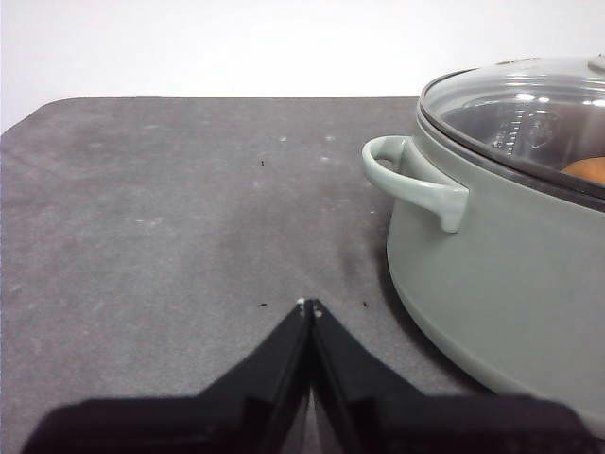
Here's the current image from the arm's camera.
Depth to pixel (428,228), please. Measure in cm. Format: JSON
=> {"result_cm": 23.0}
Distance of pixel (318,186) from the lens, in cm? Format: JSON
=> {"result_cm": 46.3}
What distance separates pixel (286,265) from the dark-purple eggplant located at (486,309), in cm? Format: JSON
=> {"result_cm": null}
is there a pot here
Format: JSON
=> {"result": true}
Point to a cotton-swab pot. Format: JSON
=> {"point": null}
